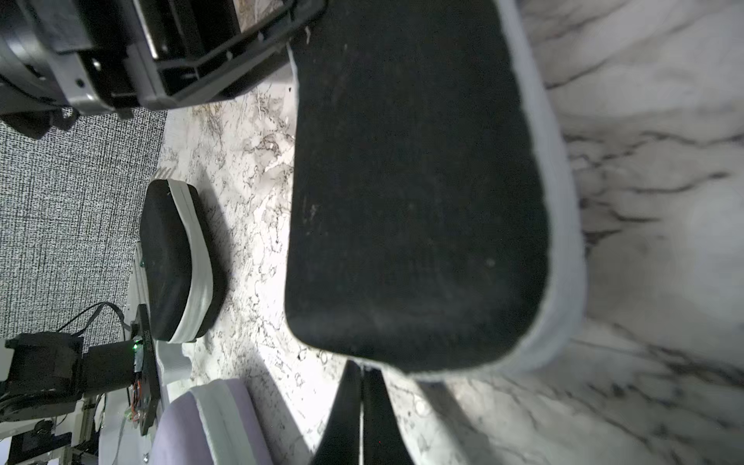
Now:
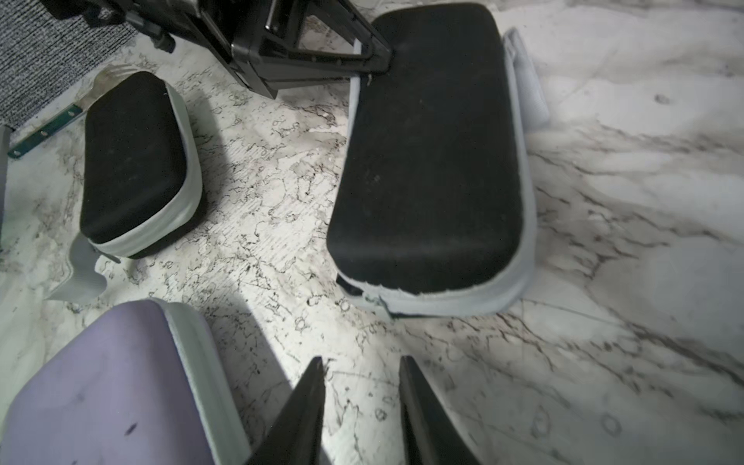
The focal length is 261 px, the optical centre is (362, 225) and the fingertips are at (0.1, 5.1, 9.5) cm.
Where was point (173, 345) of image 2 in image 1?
[203, 433]
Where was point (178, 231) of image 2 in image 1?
[210, 310]
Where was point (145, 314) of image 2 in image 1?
[181, 411]
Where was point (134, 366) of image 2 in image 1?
[177, 463]
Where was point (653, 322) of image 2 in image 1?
[701, 341]
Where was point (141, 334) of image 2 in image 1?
[179, 432]
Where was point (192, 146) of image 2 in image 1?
[196, 233]
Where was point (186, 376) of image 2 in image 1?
[212, 461]
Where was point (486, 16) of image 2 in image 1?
out of view
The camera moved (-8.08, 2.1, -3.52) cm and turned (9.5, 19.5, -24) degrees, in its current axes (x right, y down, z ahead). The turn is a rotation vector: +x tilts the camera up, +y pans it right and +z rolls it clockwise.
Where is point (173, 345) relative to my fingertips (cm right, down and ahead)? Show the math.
Match in image 1: (203, 433)
Lens distortion: small
Without the rotation = (203, 433) rotated by (-9.5, -19.5, 24) degrees = (-172, 474)
Disparity in x = -172 − 173 = -345 px
Pixels from centre = -172 − 362 = -534 px
Depth = (focal length × move right − pixels from centre × move ahead) / disparity = (261 × (-8.08) − (-534) × (-3.52)) / (-345) = (-2108.88 − 1879.68) / (-345) = -3988.56 / (-345) = 11.6 cm
Right of the camera ≈ -8.4 cm
Down from the camera ≈ 5.0 cm
From the fingertips = (right, down, depth) − fingertips = (-8.4, 5.0, 11.6) − (0.1, 5.1, 9.5) = (-8.5, -0.1, 2.1) cm
If I closed now, would that point be between the fingertips? no
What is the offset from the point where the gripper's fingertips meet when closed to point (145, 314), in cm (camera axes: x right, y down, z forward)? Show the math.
Match in image 1: (181, 411)
Lens distortion: small
Without the rotation = (181, 411) rotated by (-9.5, -19.5, 24) degrees = (-196, 425)
Disparity in x = -196 − 145 = -341 px
Pixels from centre = -196 − 362 = -558 px
Depth = (focal length × move right − pixels from centre × move ahead) / disparity = (261 × (-8.08) − (-558) × (-3.52)) / (-341) = (-2108.88 − 1964.16) / (-341) = -4073.04 / (-341) = 11.9 cm
Right of the camera ≈ -9.9 cm
Down from the camera ≈ 3.8 cm
From the fingertips = (right, down, depth) − fingertips = (-9.9, 3.8, 11.9) − (0.1, 5.1, 9.5) = (-10.0, -1.3, 2.4) cm
If I closed now, would that point be between the fingertips? no
